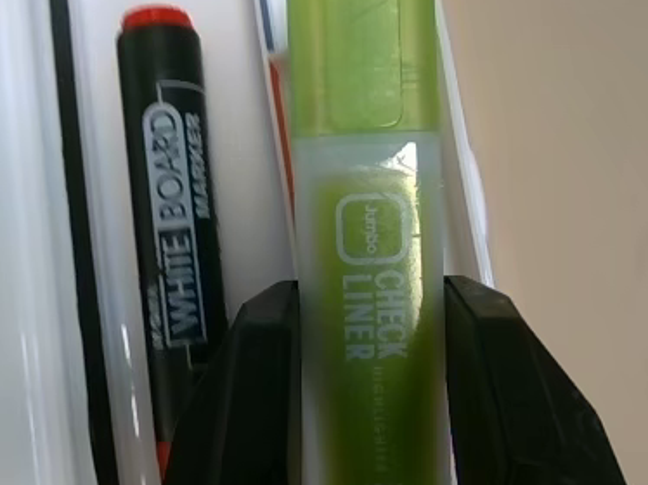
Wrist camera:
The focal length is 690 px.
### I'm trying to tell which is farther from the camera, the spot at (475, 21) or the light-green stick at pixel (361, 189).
Depth comparison of the spot at (475, 21) and the light-green stick at pixel (361, 189): the farther is the spot at (475, 21).

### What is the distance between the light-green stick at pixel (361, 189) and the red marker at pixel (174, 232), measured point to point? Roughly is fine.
The distance separating the light-green stick at pixel (361, 189) and the red marker at pixel (174, 232) is roughly 4 centimetres.

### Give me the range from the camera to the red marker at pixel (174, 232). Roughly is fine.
The red marker at pixel (174, 232) sits 14 centimetres from the camera.

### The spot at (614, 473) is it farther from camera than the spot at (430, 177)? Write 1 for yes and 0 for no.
0

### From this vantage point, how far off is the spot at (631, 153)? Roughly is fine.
Looking through the camera, the spot at (631, 153) is about 15 centimetres away.

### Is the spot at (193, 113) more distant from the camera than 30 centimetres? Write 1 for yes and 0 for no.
0

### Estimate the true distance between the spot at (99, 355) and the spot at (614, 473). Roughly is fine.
The segment joining the spot at (99, 355) and the spot at (614, 473) has a length of 10 centimetres.

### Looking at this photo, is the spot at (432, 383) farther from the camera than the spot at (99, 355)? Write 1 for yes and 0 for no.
0

